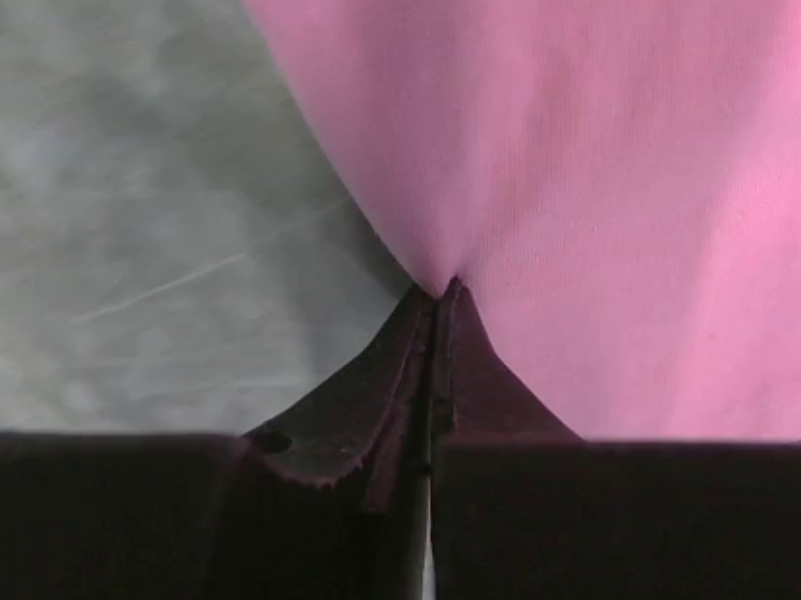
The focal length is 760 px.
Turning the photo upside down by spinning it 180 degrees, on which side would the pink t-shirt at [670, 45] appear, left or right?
Left.

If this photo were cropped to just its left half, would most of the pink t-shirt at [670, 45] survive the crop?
No.

